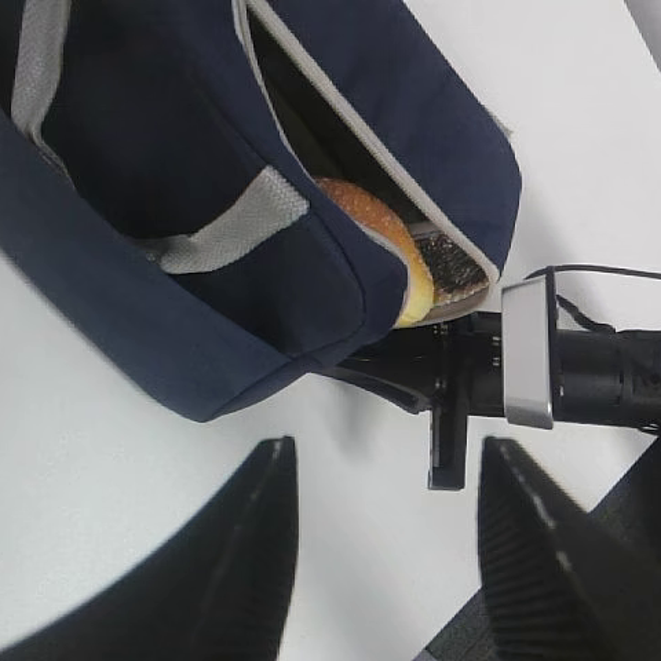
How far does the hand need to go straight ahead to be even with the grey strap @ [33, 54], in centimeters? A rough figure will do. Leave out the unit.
17
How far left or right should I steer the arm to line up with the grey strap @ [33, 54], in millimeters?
left by 126
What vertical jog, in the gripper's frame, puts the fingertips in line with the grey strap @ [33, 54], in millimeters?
up by 73
